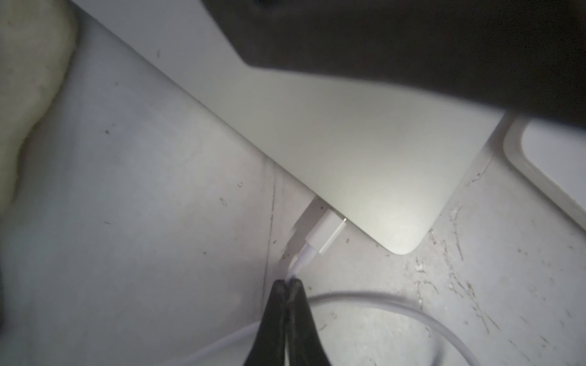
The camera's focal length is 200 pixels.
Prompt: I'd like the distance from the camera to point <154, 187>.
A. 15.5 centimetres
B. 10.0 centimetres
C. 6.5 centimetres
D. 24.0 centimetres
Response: B

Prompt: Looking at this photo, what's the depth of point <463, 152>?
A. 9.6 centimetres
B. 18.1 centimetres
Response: A

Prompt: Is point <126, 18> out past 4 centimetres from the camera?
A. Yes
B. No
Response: A

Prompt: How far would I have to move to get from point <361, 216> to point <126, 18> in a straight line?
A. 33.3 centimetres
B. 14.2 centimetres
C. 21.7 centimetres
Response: B

